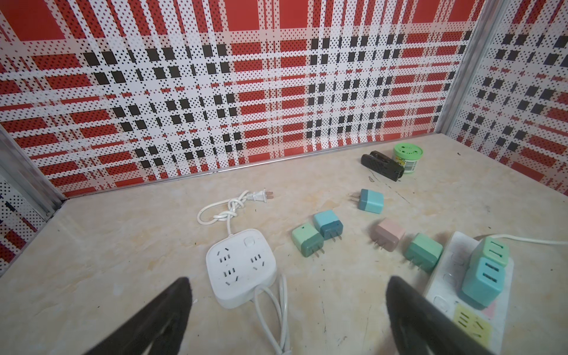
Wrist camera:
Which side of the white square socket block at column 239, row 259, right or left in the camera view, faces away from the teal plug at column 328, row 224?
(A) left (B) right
(A) left
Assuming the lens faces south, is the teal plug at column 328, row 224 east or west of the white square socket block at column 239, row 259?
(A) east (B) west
(B) west
